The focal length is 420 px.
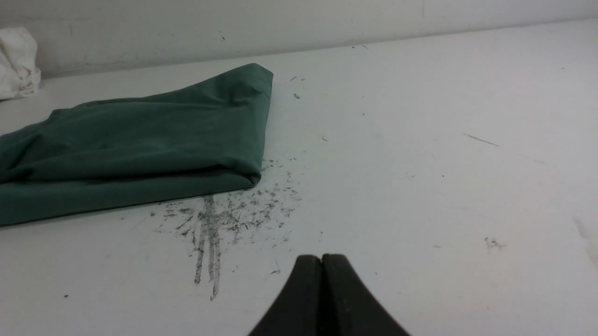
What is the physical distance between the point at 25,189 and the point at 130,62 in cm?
43.7

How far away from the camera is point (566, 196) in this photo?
342 millimetres

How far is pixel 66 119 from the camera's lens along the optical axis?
18.34 inches

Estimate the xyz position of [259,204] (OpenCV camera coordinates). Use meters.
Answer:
(-0.042, 0.025, 0.373)

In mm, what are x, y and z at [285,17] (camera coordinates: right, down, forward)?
(-37, -266, 715)

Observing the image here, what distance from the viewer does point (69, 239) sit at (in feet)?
1.19

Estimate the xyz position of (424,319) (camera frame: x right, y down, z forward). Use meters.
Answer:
(0.073, 0.090, 0.265)

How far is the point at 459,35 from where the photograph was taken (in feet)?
2.25

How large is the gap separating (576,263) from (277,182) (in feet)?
0.80

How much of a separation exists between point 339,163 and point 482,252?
6.34 inches

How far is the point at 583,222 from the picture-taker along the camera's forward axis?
31.7cm

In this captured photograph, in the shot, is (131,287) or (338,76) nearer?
(131,287)

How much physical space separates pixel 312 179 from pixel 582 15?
594 millimetres

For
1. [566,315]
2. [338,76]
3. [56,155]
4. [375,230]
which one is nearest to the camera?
[566,315]

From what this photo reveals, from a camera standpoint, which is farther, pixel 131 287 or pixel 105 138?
pixel 105 138

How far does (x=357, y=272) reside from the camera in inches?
11.83

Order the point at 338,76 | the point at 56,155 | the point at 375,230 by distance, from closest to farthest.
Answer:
the point at 375,230, the point at 56,155, the point at 338,76

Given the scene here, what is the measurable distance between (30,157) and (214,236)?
0.24m

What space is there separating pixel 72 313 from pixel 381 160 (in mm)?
285

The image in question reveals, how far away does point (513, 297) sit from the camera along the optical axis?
271mm

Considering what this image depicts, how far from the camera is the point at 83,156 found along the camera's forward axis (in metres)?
0.41

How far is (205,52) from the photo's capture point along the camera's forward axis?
0.76m

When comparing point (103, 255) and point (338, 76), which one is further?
point (338, 76)
